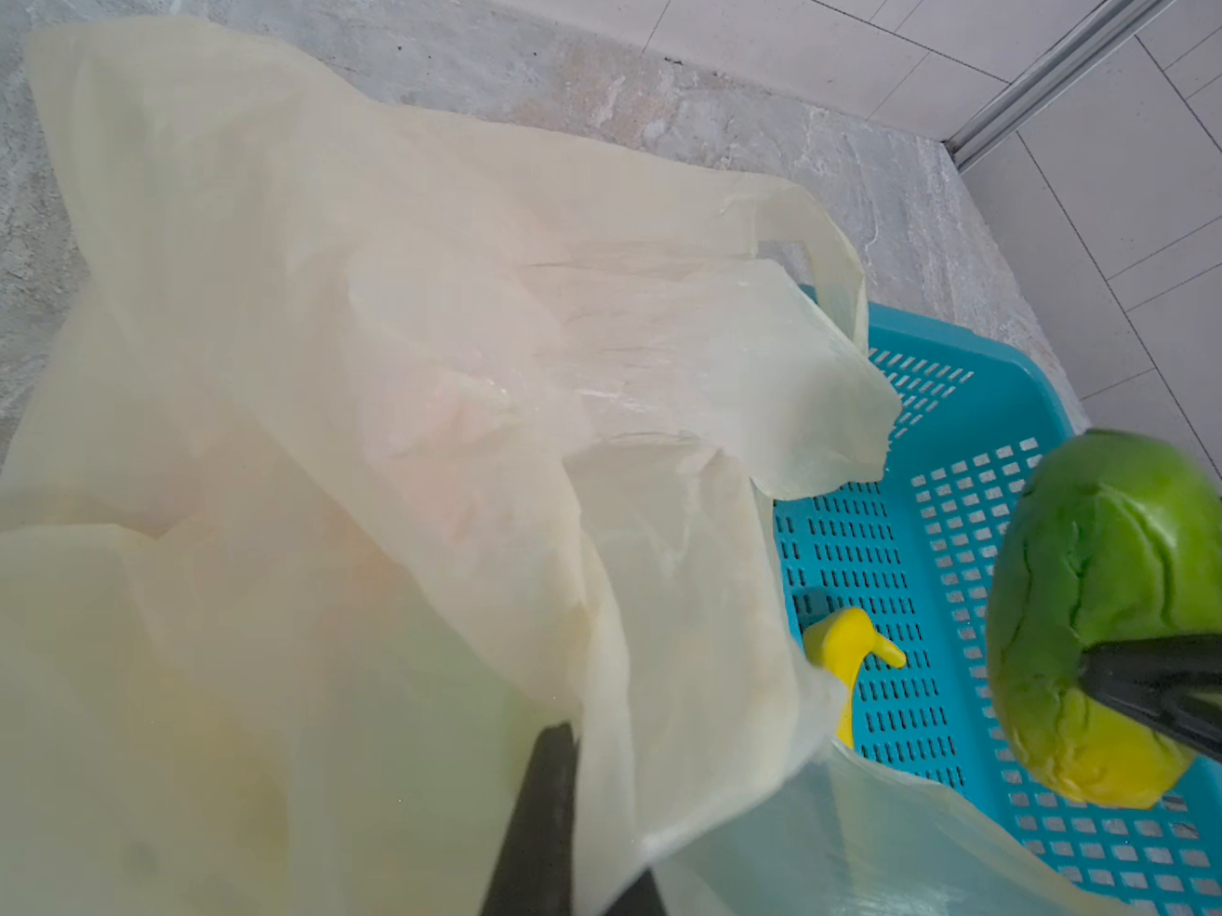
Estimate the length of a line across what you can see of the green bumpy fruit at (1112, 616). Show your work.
Physical size ≈ 10.1 cm
Edges: (1062, 795), (1161, 442)
Size in the image = √((1161 − 1062)² + (795 − 442)²) = 367 px
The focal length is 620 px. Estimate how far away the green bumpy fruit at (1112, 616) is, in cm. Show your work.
Depth = focal length × physical size ÷ size in the image = 620 × 10.1 ÷ 367 = 17.1 cm
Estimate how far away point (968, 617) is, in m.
0.408
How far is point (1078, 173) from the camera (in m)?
0.716
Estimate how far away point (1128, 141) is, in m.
0.678
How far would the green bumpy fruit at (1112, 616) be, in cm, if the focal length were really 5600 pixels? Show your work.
Depth = focal length × physical size ÷ size in the image = 5600 × 10.1 ÷ 367 = 154.1 cm
